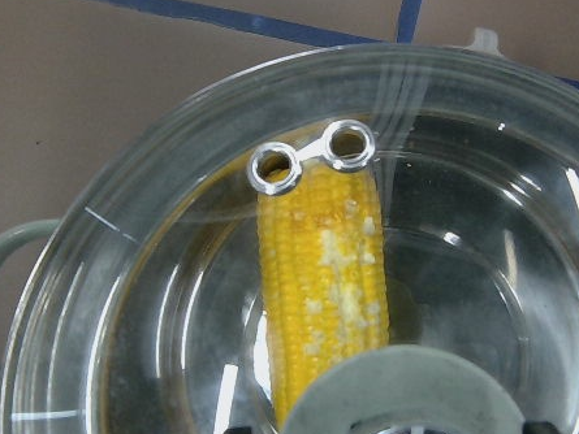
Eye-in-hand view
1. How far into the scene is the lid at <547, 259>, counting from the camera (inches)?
Close to 9.9 inches.
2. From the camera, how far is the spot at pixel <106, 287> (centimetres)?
It's 20.5 centimetres away.
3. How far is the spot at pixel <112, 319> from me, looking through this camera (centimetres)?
About 20.9 centimetres.
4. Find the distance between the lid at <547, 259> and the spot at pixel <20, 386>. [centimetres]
I'd say 20.6 centimetres.
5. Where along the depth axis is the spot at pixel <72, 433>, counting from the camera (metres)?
0.205 metres, roughly.
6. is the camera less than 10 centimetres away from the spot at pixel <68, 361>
No
